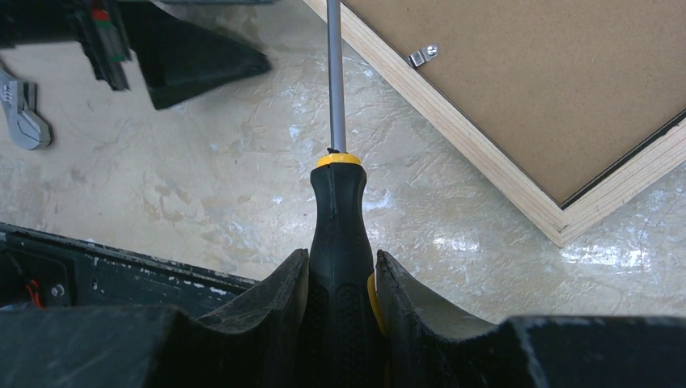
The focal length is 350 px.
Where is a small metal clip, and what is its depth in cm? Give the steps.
Pixel: (422, 56)
Opposite edges: (409, 64), (438, 46)
Span in the image = √((438 − 409)² + (64 − 46)²) = 34 px
True span ≈ 1.8 cm
Distance = focal length × true span ÷ span in the image = 350 × 1.8 ÷ 34 = 18.5 cm
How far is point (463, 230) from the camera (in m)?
0.221
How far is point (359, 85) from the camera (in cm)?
22.8
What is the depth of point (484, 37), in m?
0.187
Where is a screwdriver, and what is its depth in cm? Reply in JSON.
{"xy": [341, 341], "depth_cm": 9.9}
